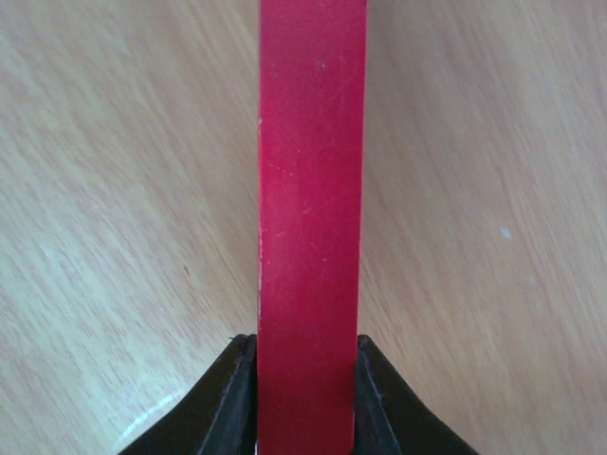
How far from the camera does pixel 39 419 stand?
12.7 cm

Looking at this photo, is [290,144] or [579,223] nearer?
[290,144]

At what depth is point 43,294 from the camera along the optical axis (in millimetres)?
124

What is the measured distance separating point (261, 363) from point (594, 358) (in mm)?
184

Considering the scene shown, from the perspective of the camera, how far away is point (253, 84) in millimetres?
133

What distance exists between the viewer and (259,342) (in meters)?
0.07

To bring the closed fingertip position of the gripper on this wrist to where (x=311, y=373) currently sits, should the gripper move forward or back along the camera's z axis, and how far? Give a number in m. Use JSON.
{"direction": "back", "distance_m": 0.023}

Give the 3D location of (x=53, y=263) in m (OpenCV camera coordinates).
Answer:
(-0.083, 0.013, 0.124)

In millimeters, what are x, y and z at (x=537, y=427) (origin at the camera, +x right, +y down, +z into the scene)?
(111, 95, 172)

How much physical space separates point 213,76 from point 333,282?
94 millimetres

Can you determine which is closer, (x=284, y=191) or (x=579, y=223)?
(x=284, y=191)

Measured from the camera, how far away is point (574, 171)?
0.16m

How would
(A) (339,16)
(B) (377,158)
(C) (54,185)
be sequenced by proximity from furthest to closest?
(B) (377,158) → (C) (54,185) → (A) (339,16)

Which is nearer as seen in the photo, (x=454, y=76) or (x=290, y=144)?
(x=290, y=144)

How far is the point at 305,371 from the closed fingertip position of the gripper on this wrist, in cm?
2.4

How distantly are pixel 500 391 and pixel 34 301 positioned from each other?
191 millimetres

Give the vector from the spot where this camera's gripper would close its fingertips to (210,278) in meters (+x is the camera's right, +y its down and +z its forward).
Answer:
(-0.034, -0.014, 0.040)

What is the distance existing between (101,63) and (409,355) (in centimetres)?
15.9

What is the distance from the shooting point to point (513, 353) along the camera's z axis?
16.5cm

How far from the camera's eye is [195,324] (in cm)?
13.6

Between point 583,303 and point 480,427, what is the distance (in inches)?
2.95

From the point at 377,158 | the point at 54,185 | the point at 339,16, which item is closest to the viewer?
the point at 339,16

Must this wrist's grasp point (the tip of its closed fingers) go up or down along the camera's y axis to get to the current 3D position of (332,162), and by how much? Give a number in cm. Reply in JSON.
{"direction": "up", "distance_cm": 4.5}

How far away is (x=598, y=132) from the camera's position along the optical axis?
0.17 meters

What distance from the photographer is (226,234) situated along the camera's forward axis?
13.5cm

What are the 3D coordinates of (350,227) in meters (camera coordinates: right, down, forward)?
(0.009, 0.000, 0.071)

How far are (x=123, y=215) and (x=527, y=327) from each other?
17.5cm
